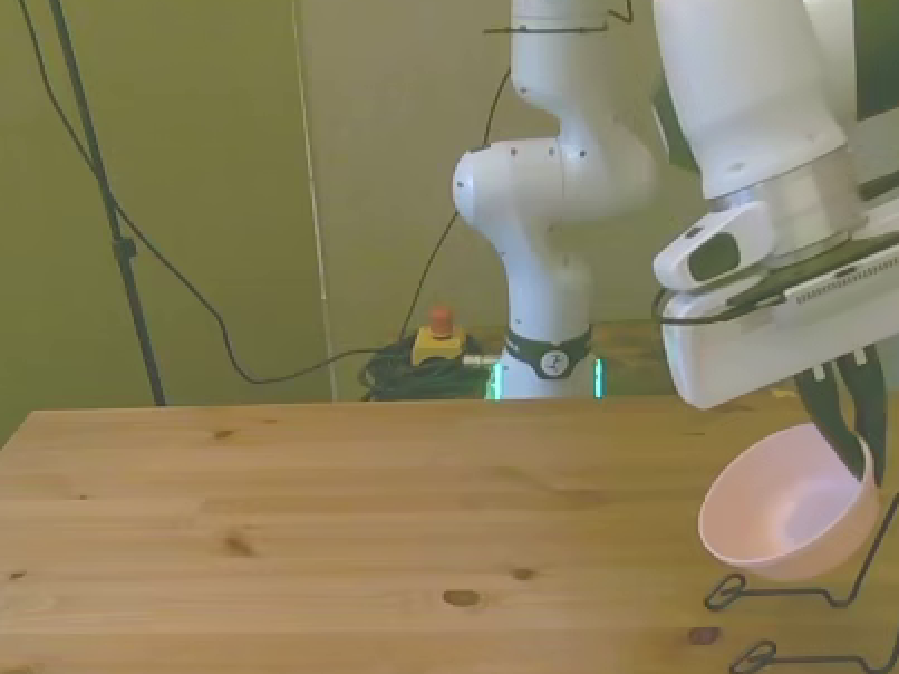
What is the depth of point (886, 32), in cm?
54.6
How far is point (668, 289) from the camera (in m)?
0.56
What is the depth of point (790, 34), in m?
0.50
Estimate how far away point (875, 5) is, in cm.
54.5
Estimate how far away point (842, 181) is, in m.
0.52
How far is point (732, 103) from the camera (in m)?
0.51
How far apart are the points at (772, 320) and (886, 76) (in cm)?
17.0
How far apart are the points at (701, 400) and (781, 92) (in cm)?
18.7
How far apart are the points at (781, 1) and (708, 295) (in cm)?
16.5
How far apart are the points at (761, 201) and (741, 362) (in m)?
0.10
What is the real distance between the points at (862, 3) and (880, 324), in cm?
19.9
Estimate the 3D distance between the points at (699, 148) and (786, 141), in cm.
5.3
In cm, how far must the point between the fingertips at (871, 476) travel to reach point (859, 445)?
3.1
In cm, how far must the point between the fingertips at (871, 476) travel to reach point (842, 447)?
3.3
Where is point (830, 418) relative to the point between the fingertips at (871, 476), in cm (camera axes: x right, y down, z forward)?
-3.7, -3.8, -2.0
